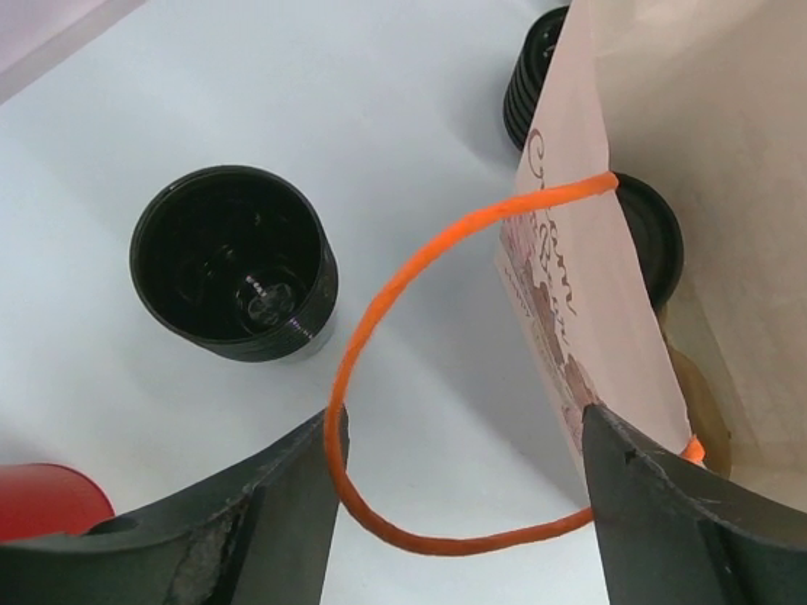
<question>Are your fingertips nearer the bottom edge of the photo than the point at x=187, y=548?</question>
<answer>No</answer>
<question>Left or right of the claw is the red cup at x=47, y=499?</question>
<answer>Left</answer>
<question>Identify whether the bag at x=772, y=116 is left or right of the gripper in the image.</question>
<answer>Right</answer>
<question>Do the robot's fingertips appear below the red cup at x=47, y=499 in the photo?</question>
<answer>No</answer>
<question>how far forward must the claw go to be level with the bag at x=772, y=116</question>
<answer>~7.1 in</answer>
